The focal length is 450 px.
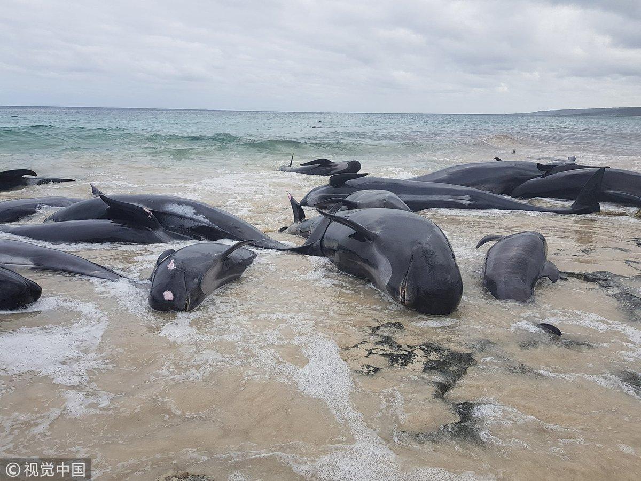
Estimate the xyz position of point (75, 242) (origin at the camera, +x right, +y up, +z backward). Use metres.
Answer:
(-3.10, -0.03, -5.73)

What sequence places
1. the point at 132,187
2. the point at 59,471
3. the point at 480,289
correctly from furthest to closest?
1. the point at 132,187
2. the point at 480,289
3. the point at 59,471

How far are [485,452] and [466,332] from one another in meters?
1.33

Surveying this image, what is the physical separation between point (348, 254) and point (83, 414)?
9.47ft

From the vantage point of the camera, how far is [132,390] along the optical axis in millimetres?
2619

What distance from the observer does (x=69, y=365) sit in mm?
2850

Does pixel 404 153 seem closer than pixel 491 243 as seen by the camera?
No

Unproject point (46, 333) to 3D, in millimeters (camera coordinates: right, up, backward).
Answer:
(-1971, -668, -3258)

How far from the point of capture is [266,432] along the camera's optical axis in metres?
2.27

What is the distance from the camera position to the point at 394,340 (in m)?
3.29

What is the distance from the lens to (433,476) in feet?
6.53

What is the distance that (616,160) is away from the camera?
18.8 metres

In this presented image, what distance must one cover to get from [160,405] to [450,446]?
1528 millimetres

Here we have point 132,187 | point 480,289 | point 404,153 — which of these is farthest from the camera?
point 404,153

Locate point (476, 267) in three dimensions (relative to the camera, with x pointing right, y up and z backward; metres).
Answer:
(1.68, -0.29, -4.91)

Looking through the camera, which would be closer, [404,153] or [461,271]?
[461,271]

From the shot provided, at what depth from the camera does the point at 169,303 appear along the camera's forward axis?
3723 millimetres

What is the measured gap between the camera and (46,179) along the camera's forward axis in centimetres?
1120

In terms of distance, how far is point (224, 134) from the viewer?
3169 cm

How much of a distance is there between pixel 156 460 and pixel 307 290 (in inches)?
92.3

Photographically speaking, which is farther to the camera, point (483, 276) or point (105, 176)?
point (105, 176)

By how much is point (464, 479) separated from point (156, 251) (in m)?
4.46

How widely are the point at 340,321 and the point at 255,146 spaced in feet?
71.4
